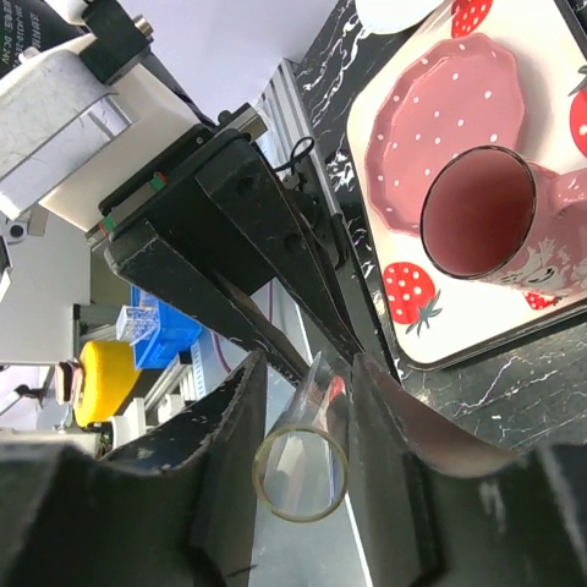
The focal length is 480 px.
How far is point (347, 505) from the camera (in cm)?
55.0
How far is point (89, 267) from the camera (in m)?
2.477
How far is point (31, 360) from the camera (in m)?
2.182
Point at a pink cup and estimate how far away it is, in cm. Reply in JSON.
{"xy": [519, 198], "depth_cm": 33.8}
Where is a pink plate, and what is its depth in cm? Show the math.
Location: (455, 103)
Edge pixels: (367, 191), (515, 62)
Size in pixels = sqrt((515 - 367)^2 + (191 - 62)^2) = 196 px
Physical size ≈ 19.4 cm
Depth = focal length * physical size / size in pixels = 480 * 19.4 / 196 = 47.5 cm
